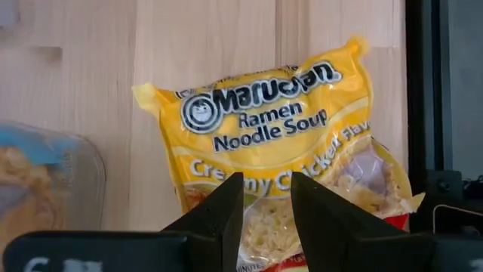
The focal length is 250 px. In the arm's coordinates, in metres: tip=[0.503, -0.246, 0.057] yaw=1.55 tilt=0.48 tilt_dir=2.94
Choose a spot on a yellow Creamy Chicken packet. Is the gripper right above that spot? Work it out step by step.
Yellow Creamy Chicken packet: pixel (279, 152)
Where the gripper would land: (259, 179)
Error right in the picture ~ 0.012 m
Error up in the picture ~ 0.014 m
Picture right, in the arm's axes = (cos(yaw), sin(yaw)) = (cos(1.55), sin(1.55)) = (0.021, 1.000)
Picture up, in the arm's axes = (-sin(yaw), cos(yaw)) = (-1.000, 0.021)
Move = error right * picture right + error up * picture up = 0.012 * (0.021, 1.000) + 0.014 * (-1.000, 0.021) = (-0.014, 0.012) m
Target = tip + move = (0.503, -0.246) + (-0.014, 0.012) = (0.489, -0.234) m
Distance to move = sqrt((-0.014)**2 + 0.012**2) = 0.018 m
Lined up (within 0.02 m)? 0.018 < 0.02, so yes
